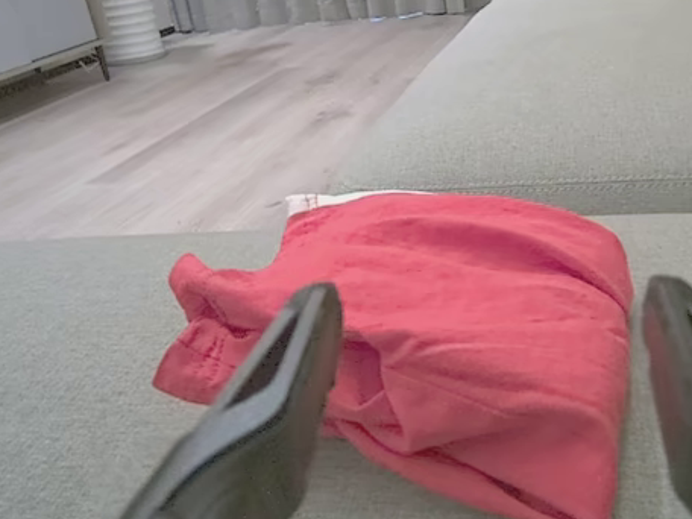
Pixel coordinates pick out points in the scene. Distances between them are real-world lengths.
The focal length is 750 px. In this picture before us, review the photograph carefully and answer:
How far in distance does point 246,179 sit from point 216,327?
1.586 meters

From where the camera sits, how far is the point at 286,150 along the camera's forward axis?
1.994 m

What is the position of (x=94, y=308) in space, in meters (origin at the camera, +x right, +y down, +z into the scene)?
(-0.136, 0.027, 0.444)

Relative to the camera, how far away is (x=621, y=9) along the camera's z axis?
1121 millimetres

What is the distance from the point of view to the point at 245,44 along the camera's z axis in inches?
140.17

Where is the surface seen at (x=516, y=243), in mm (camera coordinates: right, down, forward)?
(72, -7, 312)

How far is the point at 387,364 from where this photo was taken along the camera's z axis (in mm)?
235

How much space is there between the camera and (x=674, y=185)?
1.958ft

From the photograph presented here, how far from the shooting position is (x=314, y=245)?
0.320m

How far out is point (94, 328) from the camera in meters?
0.420

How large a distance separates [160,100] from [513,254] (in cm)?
262.3

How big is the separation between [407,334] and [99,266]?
0.324 meters

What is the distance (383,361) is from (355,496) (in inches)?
2.32

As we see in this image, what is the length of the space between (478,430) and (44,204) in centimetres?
184.5

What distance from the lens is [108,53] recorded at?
3.460m

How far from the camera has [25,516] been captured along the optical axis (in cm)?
29.8

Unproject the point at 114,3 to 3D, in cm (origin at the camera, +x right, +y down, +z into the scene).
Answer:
(-96.7, -109.0, 337.0)
